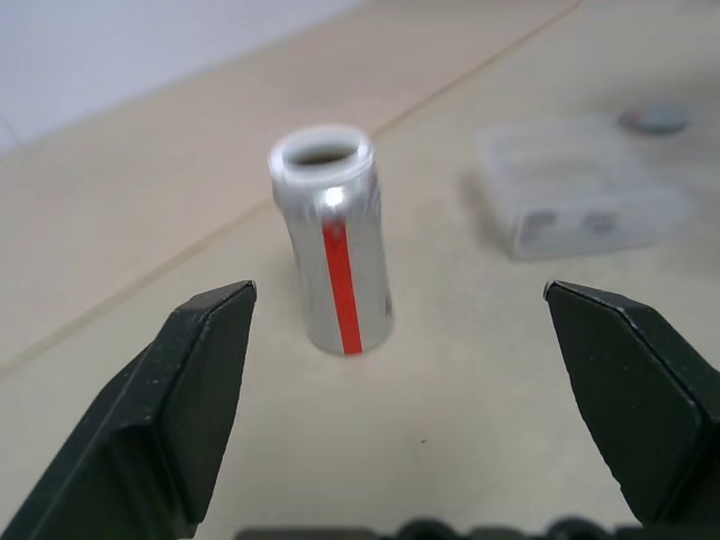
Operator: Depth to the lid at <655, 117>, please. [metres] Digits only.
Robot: 0.370
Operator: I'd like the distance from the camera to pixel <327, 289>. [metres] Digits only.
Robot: 0.207
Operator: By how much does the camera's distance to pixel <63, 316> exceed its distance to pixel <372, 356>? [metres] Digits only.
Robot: 0.049
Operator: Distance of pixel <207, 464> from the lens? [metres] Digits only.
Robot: 0.071
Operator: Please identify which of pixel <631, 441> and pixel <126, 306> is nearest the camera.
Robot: pixel <631, 441>
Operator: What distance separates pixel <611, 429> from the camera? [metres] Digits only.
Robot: 0.078
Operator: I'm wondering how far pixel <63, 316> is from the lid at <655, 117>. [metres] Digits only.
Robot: 0.476
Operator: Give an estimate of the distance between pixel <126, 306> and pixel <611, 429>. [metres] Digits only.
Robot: 0.281
